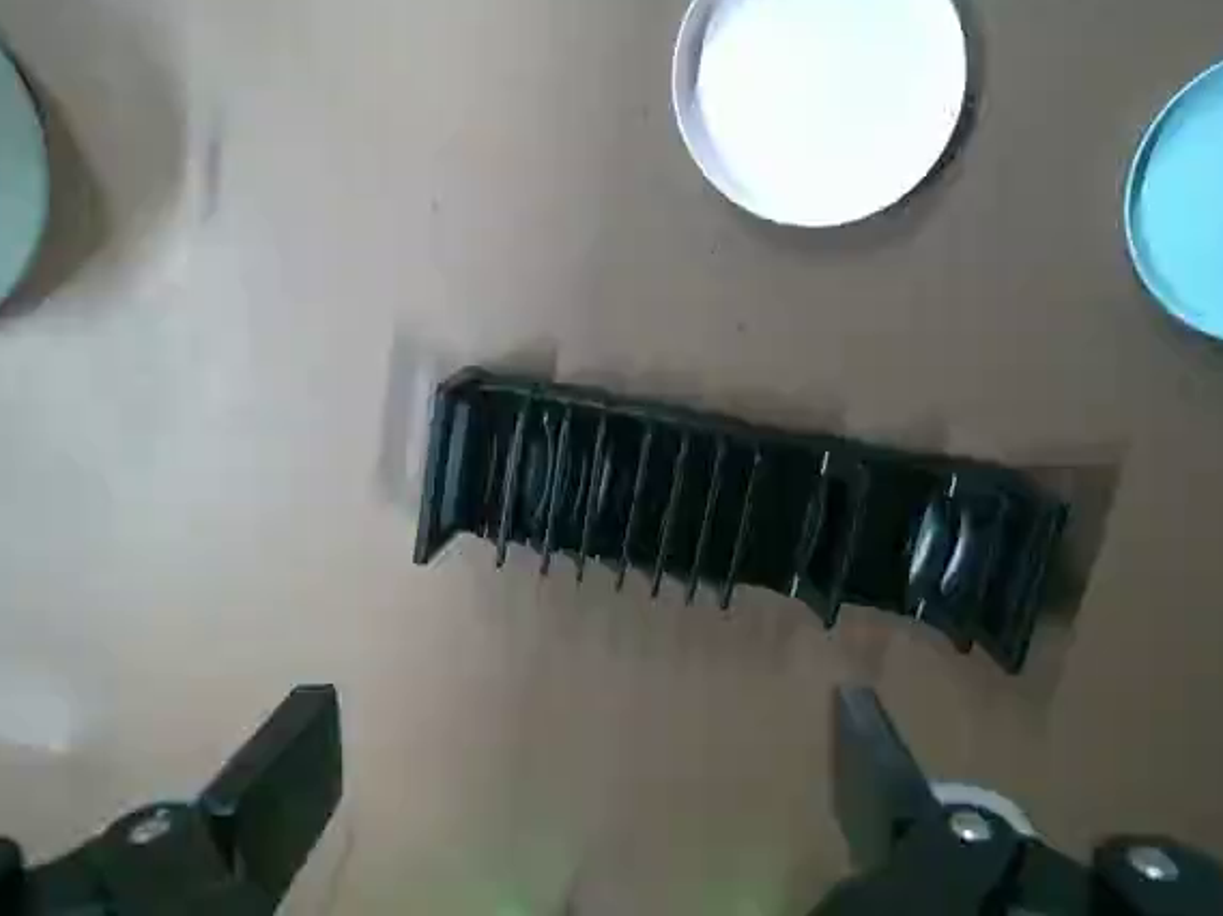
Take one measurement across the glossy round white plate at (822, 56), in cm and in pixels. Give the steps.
Actual span ~ 18.7 cm
Opposite edges: (673, 74), (966, 74)
Apparent span = 966 - 673 = 293 px
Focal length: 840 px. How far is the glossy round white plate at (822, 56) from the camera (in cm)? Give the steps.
Distance = focal length * actual span / apparent span = 840 * 18.7 / 293 = 53.6 cm
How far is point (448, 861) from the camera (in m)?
0.661
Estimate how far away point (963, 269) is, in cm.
56.1
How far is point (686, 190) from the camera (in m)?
0.561
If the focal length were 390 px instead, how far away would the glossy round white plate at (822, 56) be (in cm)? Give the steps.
Distance = focal length * actual span / apparent span = 390 * 18.7 / 293 = 24.9 cm
